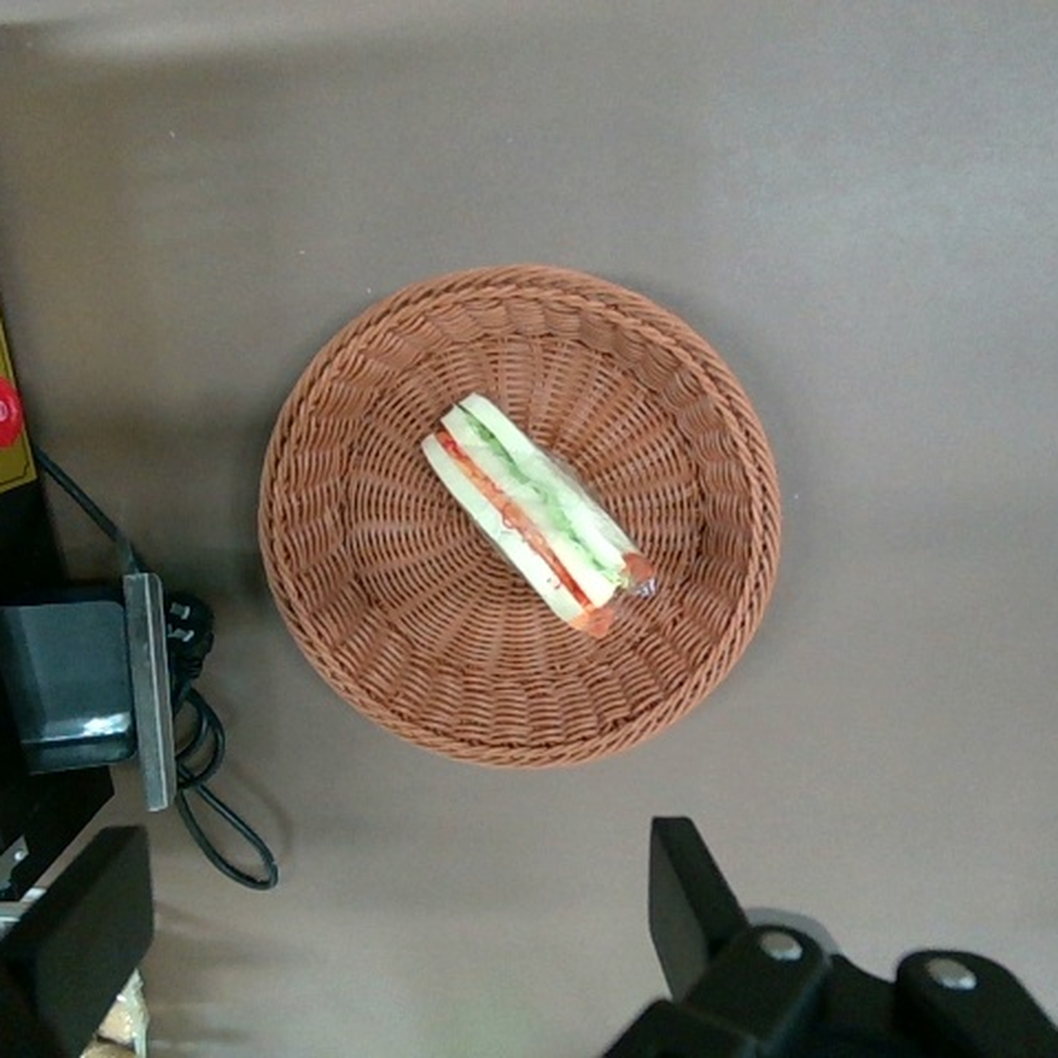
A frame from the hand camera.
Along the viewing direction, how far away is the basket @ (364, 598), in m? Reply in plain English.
In this image, the depth of the basket @ (364, 598) is roughly 0.539 m.
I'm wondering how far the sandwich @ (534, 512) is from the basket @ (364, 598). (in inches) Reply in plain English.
A straight line from the basket @ (364, 598) to the sandwich @ (534, 512) would be 6.1 in long.
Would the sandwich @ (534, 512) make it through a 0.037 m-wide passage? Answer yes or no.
No.
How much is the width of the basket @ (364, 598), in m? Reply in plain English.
The true width of the basket @ (364, 598) is 0.292 m.
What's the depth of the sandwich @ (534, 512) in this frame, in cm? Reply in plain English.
The z-distance from the camera to the sandwich @ (534, 512) is 43.8 cm.
